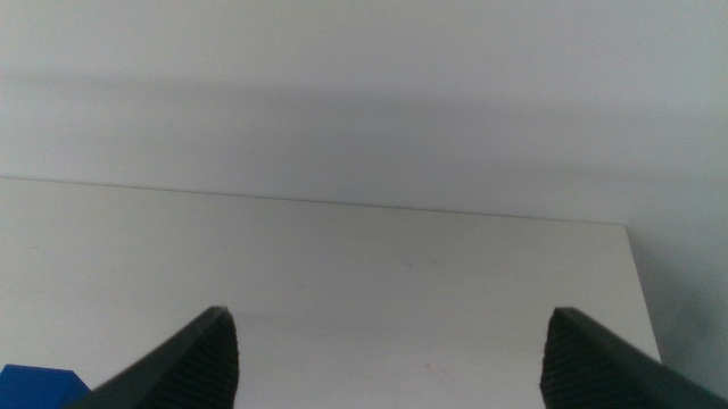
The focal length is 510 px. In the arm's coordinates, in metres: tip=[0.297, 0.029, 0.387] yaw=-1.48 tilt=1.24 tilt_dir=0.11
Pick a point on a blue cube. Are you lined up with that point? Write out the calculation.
Blue cube: pixel (40, 382)
Spot straight below the gripper: below the picture
Offset right in the picture: about -0.246 m
Offset up in the picture: about 0.127 m
Picture right, in the arm's axes = (cos(yaw), sin(yaw)) = (cos(-1.48), sin(-1.48)) = (0.091, -0.996)
Picture up, in the arm's axes = (-sin(yaw), cos(yaw)) = (0.996, 0.091)
Move = offset right * picture right + offset up * picture up = -0.246 * (0.091, -0.996) + 0.127 * (0.996, 0.091) = (0.104, 0.257) m
Goal = tip + move = (0.297, 0.029) + (0.104, 0.257) = (0.401, 0.286) m
Length of the move = sqrt(0.104^2 + 0.257^2) = 0.277 m
Lined up (within 0.02 m)? 0.277 >= 0.02, so no
